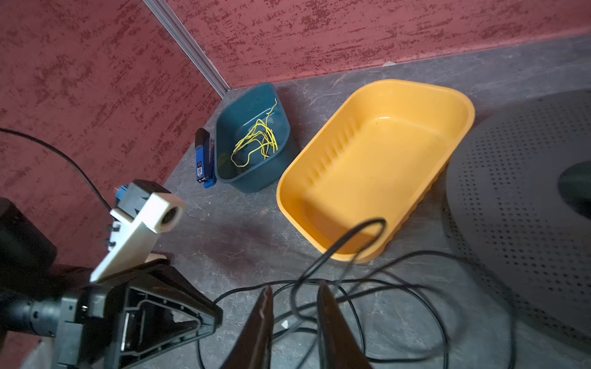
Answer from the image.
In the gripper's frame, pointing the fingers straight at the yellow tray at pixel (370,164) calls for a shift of 12.7 centimetres right and 4.0 centimetres down.
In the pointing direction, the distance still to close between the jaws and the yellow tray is 23.8 centimetres.
